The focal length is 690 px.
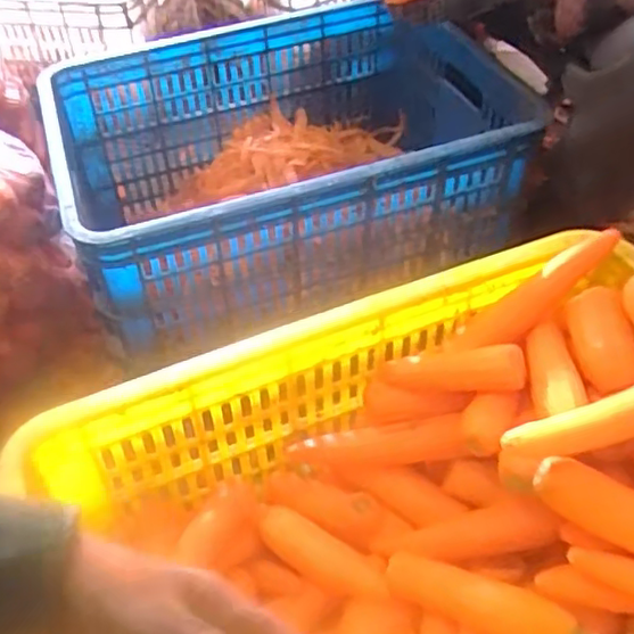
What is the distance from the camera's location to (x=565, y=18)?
0.710 metres

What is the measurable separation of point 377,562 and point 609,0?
0.573 m

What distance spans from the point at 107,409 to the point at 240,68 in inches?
24.02

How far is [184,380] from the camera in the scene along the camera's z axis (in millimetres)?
525

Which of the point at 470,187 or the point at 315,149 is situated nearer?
the point at 470,187

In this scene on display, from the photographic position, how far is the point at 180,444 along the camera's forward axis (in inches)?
22.59

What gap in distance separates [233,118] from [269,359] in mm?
573

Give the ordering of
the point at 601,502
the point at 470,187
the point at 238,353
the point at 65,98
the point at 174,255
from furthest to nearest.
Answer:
the point at 65,98 → the point at 470,187 → the point at 174,255 → the point at 238,353 → the point at 601,502

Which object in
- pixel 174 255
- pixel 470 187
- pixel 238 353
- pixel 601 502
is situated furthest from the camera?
pixel 470 187

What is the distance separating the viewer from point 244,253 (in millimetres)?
726

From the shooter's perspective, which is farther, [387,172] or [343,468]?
[387,172]

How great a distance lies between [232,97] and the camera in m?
0.984

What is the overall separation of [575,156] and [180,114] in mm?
539

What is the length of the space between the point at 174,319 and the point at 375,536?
314mm

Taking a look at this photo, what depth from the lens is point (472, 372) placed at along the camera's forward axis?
0.581 m

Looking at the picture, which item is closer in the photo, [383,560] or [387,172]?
[383,560]

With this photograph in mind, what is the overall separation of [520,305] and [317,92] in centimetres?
55.8

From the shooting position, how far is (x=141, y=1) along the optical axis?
3.658ft

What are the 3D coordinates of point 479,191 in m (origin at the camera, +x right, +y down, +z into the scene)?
(0.185, -0.145, 0.804)

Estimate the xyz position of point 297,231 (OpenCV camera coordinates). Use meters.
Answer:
(-0.021, -0.090, 0.727)

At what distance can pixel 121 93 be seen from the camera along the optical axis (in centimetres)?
92.0

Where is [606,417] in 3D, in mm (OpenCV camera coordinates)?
(196, 67, 503)

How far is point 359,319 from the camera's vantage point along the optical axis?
56.8cm
